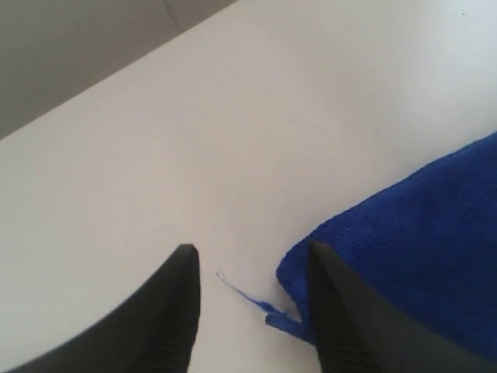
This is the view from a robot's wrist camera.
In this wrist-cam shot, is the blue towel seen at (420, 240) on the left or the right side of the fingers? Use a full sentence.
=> The blue towel seen at (420, 240) is positioned to the gripper's right.
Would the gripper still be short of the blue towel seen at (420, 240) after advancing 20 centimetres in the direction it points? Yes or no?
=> No.
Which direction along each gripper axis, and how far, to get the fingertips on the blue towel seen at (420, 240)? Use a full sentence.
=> Using the gripper's own axes, the move from the fingertips to the blue towel seen at (420, 240) is 8.6 centimetres right, 3.1 centimetres down and 7.0 centimetres forward.
